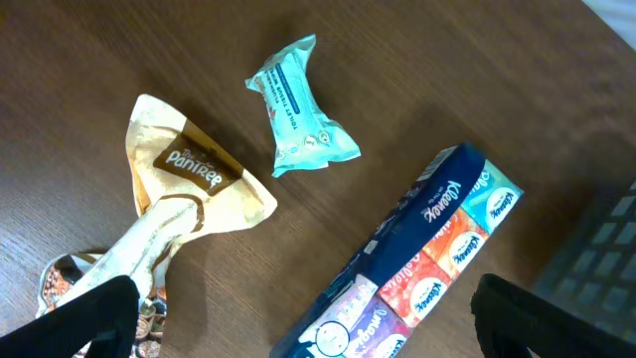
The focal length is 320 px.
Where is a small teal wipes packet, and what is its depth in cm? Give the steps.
Pixel: (314, 143)
Edges: (274, 55), (318, 168)
Size in pixels = √((318 − 274)² + (168 − 55)²) = 121 px
Physical size ≈ 10.8 cm
Distance = focal length × physical size ÷ size in pixels = 320 × 10.8 ÷ 121 = 28.6 cm
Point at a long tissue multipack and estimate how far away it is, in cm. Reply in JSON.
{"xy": [388, 288], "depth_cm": 26.7}
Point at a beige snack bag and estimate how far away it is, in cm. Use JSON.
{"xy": [202, 198], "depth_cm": 27.1}
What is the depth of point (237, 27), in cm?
33.1
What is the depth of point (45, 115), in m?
0.30
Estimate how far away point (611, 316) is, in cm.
24.3
